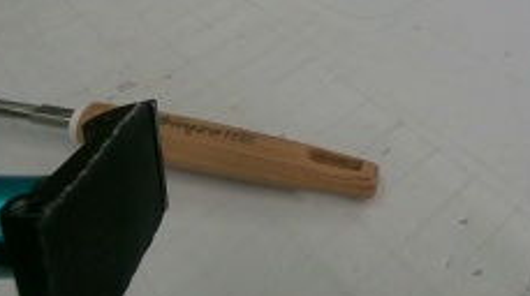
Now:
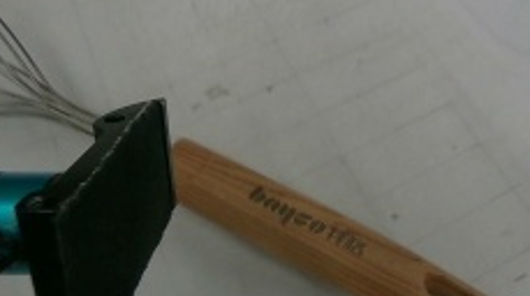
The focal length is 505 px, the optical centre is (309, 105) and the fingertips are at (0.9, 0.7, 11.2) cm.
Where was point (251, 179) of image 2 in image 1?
[159, 116]
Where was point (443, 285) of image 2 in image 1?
[321, 154]
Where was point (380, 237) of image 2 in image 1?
[269, 136]
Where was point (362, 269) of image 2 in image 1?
[254, 152]
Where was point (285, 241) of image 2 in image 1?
[191, 146]
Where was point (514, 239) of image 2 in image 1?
[377, 129]
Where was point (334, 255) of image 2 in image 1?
[231, 147]
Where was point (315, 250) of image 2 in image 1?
[216, 147]
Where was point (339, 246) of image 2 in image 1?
[234, 140]
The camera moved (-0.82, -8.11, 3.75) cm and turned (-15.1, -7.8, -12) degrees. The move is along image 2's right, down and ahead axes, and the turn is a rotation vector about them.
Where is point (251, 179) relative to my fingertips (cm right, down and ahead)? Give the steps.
Match in image 1: (159, 116)
Lens distortion: small
Corrected for the turn = (159, 116) rotated by (15.1, 7.8, 12) degrees = (242, -42)
Parallax in y = -42 - 179 = -221 px
Pixels from centre = -42 - 105 = -147 px
Depth = (focal length * move down - pixels from centre * move ahead) / parallax = (505 * (-8.11) - (-147) * 3.75) / (-221) = (-4095.55 - (-551.25)) / (-221) = -3544.3 / (-221) = 16.0 cm
Right of the camera = (x - centre x) * depth / focal length = (251 - 309) * 16.0 / 505 = -1.8 cm
Down from the camera = (y - centre y) * depth / focal length = (179 - 105) * 16.0 / 505 = 2.3 cm
Offset = (right, down, depth) - fingertips = (-1.8, 2.3, 16.0) - (0.9, 0.7, 11.2) = (-2.7, 1.6, 4.8) cm
Would closing now pinch that exact spot? no
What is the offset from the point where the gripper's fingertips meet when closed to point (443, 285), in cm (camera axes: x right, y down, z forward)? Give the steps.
Match in image 1: (321, 154)
Lens distortion: small
Corrected for the turn = (321, 154) rotated by (15.1, 7.8, 12) degrees = (394, 29)
Parallax in y = 29 - 285 = -256 px
Pixels from centre = 29 - 105 = -76 px
Depth = (focal length * move down - pixels from centre * move ahead) / parallax = (505 * (-8.11) - (-76) * 3.75) / (-256) = (-4095.55 - (-285)) / (-256) = -3810.55 / (-256) = 14.9 cm
Right of the camera = (x - centre x) * depth / focal length = (443 - 309) * 14.9 / 505 = 4.0 cm
Down from the camera = (y - centre y) * depth / focal length = (285 - 105) * 14.9 / 505 = 5.3 cm
Offset = (right, down, depth) - fingertips = (4.0, 5.3, 14.9) - (0.9, 0.7, 11.2) = (3.1, 4.6, 3.7) cm
Would closing now pinch that exact spot? no
